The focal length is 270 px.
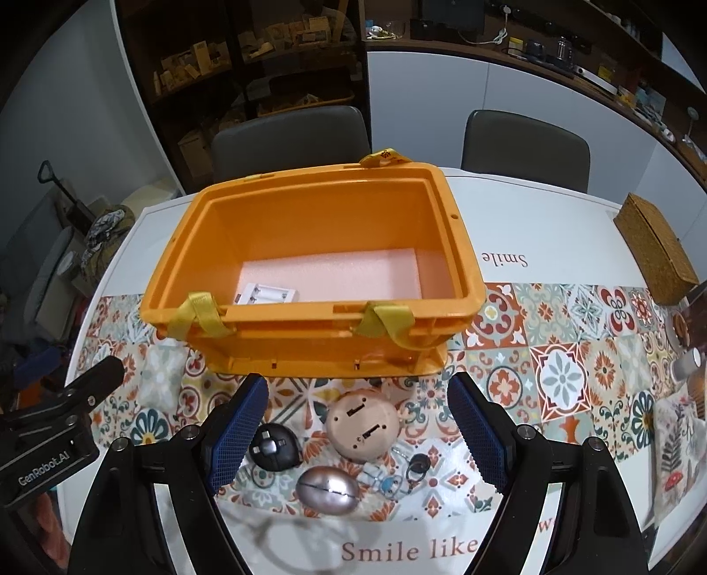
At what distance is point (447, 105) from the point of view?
0.684 meters

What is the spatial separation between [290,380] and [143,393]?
0.242 m

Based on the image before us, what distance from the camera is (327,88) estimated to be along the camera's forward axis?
2.908 ft

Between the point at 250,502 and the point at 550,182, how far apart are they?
829 mm

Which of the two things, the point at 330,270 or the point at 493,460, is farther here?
the point at 330,270

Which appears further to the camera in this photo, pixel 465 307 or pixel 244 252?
pixel 244 252

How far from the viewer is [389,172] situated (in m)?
0.271

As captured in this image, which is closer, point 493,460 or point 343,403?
point 493,460

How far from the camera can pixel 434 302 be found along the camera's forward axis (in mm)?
176

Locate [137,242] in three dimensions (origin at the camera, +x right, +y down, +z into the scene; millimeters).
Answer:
(-523, -148, 480)

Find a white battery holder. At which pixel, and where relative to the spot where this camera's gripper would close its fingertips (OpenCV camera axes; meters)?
(270,294), offset (-0.113, -0.049, 0.209)

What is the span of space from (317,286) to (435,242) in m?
0.168

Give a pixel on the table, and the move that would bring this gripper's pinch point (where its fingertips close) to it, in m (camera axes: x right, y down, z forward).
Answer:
(553, 212), offset (0.401, -0.225, 0.303)

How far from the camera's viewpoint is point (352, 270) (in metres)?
0.362

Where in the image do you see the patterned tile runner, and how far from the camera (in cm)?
(561, 381), 26.9 cm

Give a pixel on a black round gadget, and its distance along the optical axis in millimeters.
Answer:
[274, 449], 237 millimeters

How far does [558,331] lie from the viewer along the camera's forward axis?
0.305 metres

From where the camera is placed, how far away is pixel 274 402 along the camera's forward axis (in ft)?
0.946

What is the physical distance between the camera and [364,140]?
0.530 meters

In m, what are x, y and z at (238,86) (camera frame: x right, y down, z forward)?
(-0.697, -1.274, 1.098)

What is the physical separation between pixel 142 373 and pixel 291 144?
1.783 feet

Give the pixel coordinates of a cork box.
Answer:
(654, 252)

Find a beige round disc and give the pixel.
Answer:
(365, 427)
